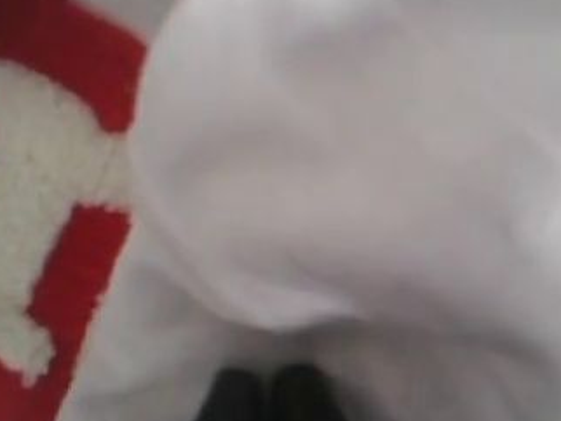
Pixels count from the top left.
line length the spot at [143, 314] to the spot at [175, 362] (meters) = 0.008
straight-line distance the spot at [77, 291] to the spot at [251, 397] (meters) = 0.031
depth reading for the spot at [77, 291] (meters) = 0.120
distance camera to the spot at [70, 240] (meters) = 0.120
depth reading for the spot at [117, 303] (meters) = 0.120
3D distance between the spot at [117, 303] and the spot at [201, 376] (meters) = 0.016
